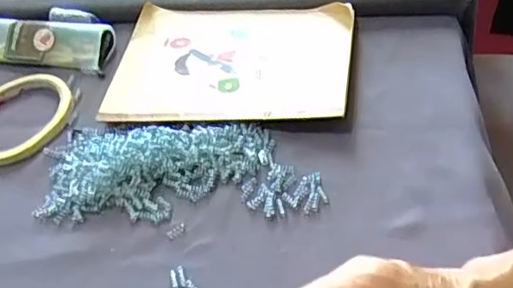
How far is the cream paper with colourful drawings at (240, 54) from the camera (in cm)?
50.1
